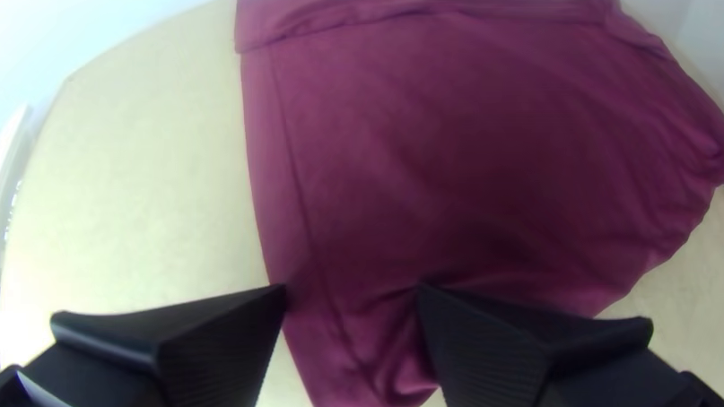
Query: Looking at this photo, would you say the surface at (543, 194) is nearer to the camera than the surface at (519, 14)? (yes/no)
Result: yes
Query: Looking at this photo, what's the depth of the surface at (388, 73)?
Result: around 17.2 centimetres
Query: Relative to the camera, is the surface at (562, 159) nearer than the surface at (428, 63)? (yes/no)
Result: yes
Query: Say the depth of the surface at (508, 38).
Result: around 18.4 centimetres
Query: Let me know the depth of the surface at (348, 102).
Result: around 16.2 centimetres
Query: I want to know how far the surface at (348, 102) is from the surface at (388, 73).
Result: around 3.3 centimetres
